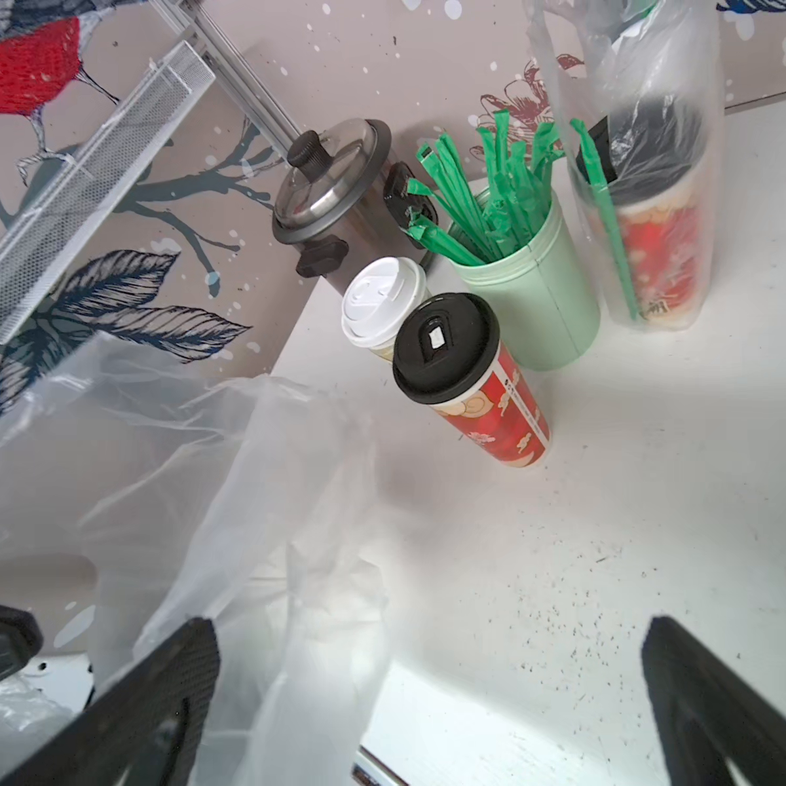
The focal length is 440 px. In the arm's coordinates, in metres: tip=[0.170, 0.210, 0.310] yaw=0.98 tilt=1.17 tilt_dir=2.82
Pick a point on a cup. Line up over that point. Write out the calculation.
Cup: at (456, 372)
Where the gripper would land: (667, 704)
Gap right in the image ≈ -0.058 m
Gap up in the image ≈ 0.174 m
Image right, in the arm's axes = (cos(yaw), sin(yaw)) = (cos(0.98), sin(0.98)) = (0.557, 0.830)
Image up, in the arm's axes = (-sin(yaw), cos(yaw)) = (-0.830, 0.557)
Move = gap right * image right + gap up * image up = -0.058 * (0.557, 0.830) + 0.174 * (-0.830, 0.557) = (-0.177, 0.049) m
New position = tip + move = (0.170, 0.210) + (-0.177, 0.049) = (-0.007, 0.259) m
Distance to move = sqrt((-0.177)^2 + 0.049^2) = 0.184 m
Lined up before moving (within 0.02 m)? 0.184 >= 0.02, so no
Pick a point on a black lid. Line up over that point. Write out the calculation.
Black lid: at (448, 334)
Where the gripper would land: (667, 704)
Gap right in the image ≈ -0.060 m
Gap up in the image ≈ 0.205 m
Image right, in the arm's axes = (cos(yaw), sin(yaw)) = (cos(0.98), sin(0.98)) = (0.557, 0.830)
Image up, in the arm's axes = (-sin(yaw), cos(yaw)) = (-0.830, 0.557)
Move = gap right * image right + gap up * image up = -0.060 * (0.557, 0.830) + 0.205 * (-0.830, 0.557) = (-0.204, 0.064) m
New position = tip + move = (0.170, 0.210) + (-0.204, 0.064) = (-0.034, 0.274) m
Distance to move = sqrt((-0.204)^2 + 0.064^2) = 0.214 m
Lined up before moving (within 0.02 m)? 0.214 >= 0.02, so no
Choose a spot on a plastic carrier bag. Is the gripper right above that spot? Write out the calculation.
Plastic carrier bag: at (644, 96)
Where the gripper would land: (667, 704)
Gap right in the image ≈ 0.100 m (as if seen from straight overhead; perspective puts the point's pixel left of the landing spot)
Gap up in the image ≈ 0.262 m
Image right, in the arm's axes = (cos(yaw), sin(yaw)) = (cos(0.98), sin(0.98)) = (0.557, 0.830)
Image up, in the arm's axes = (-sin(yaw), cos(yaw)) = (-0.830, 0.557)
Move = gap right * image right + gap up * image up = 0.100 * (0.557, 0.830) + 0.262 * (-0.830, 0.557) = (-0.162, 0.229) m
New position = tip + move = (0.170, 0.210) + (-0.162, 0.229) = (0.008, 0.439) m
Distance to move = sqrt((-0.162)^2 + 0.229^2) = 0.281 m
Lined up (within 0.02 m)? 0.281 >= 0.02, so no
